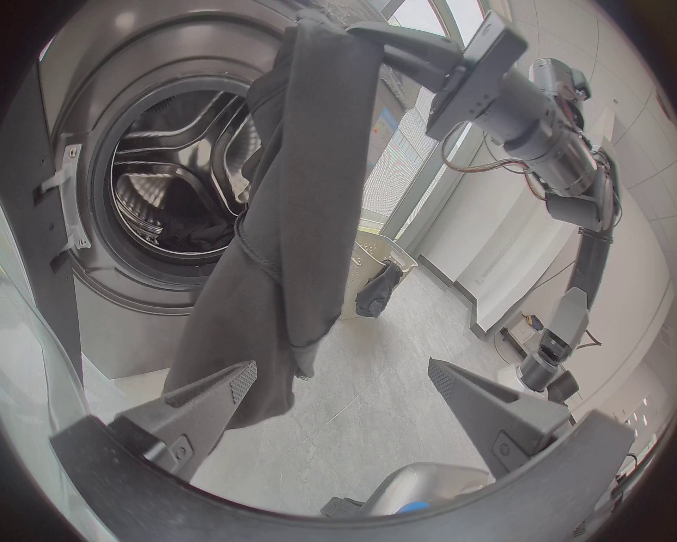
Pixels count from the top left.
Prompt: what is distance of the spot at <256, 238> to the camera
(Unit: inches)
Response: 3.8 inches

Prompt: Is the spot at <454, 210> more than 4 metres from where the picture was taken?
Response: No

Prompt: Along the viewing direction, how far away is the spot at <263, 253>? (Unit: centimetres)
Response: 9.9 centimetres

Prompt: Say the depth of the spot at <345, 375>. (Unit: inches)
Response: 24.0 inches

